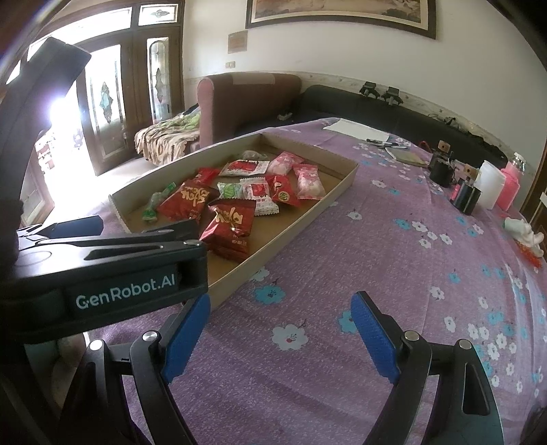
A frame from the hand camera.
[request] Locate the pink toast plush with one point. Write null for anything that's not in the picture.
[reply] null
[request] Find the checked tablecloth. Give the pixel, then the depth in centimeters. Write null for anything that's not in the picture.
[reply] null
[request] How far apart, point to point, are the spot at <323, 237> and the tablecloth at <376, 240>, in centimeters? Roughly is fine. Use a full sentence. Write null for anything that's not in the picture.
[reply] The spot at <323, 237> and the tablecloth at <376, 240> sit about 7 centimeters from each other.
